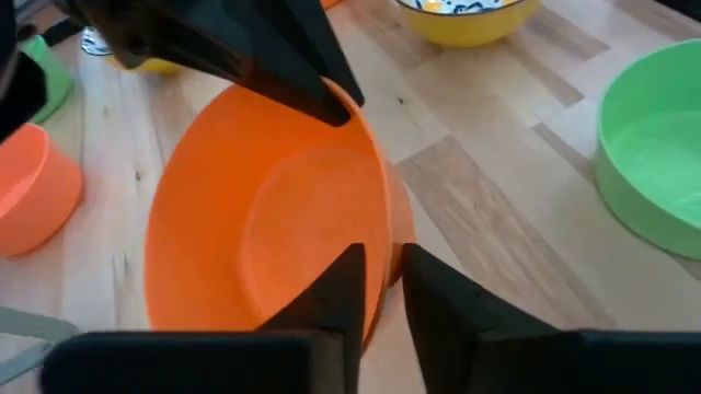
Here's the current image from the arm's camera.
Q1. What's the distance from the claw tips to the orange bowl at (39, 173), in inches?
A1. 11.7

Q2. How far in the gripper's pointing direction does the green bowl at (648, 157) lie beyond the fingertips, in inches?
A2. 4.1

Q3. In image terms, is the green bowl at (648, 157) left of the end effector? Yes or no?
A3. No

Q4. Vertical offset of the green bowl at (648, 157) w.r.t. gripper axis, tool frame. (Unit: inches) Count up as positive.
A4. +0.4

